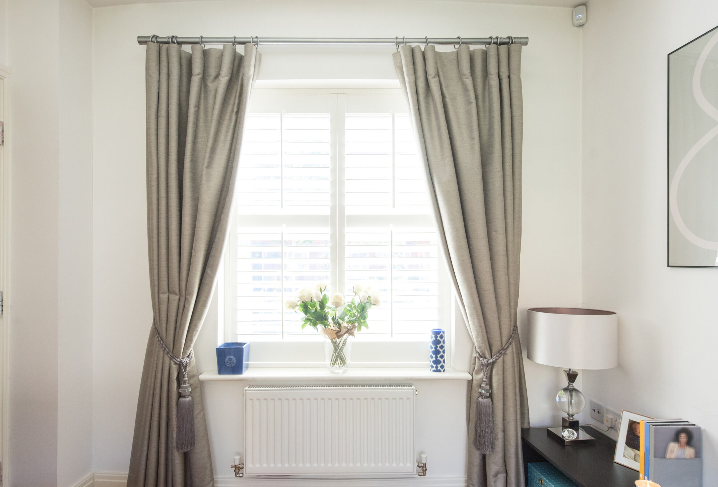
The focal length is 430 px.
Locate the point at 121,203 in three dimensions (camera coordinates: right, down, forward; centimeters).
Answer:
(-130, -22, 237)

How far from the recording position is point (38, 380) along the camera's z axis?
6.97ft

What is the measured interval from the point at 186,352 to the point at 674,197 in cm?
232

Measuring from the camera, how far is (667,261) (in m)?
1.78

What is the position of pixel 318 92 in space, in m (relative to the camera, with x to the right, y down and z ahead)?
(-0.23, -0.87, 2.47)

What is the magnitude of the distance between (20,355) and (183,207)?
3.52 ft

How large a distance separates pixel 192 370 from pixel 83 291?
727 mm

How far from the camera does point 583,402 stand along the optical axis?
219 centimetres

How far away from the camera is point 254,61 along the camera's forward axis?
2.25 m

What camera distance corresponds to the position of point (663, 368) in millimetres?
1794

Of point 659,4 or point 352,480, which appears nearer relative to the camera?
point 659,4

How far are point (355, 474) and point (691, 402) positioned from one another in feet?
5.03

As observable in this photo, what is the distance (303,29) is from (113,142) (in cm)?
121

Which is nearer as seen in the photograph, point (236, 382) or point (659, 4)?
point (659, 4)

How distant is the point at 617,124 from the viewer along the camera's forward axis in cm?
209

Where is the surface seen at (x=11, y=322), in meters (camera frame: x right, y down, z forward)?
(-1.71, 0.39, 2.14)

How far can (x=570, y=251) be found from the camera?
2.36 meters

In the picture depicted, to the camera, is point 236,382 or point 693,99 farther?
point 236,382

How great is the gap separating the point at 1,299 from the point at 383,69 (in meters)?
2.26

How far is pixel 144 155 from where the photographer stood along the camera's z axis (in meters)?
2.37

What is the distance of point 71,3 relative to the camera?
7.40ft
